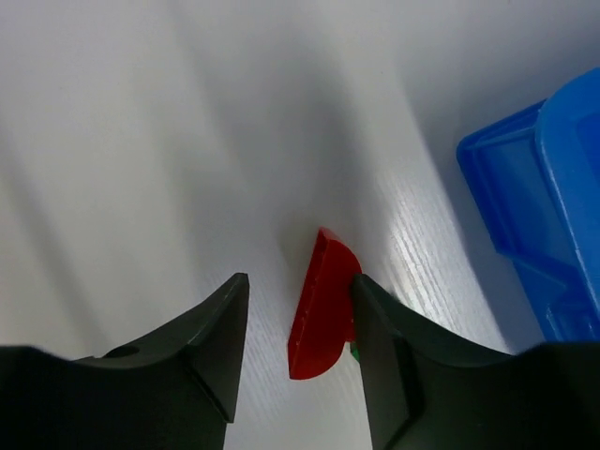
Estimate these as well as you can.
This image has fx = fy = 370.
### What is the distance between the camera and pixel (340, 201) in centimeters? No need to be exact. Leave out the unit.
18

### How much distance separates the camera from pixel (170, 129) in centimeters? No need to be exact. Leave out the unit.
18

### Give me the range from the camera to pixel (363, 291). Measure in centimeters. No need to be exact. Leave out the unit.
13

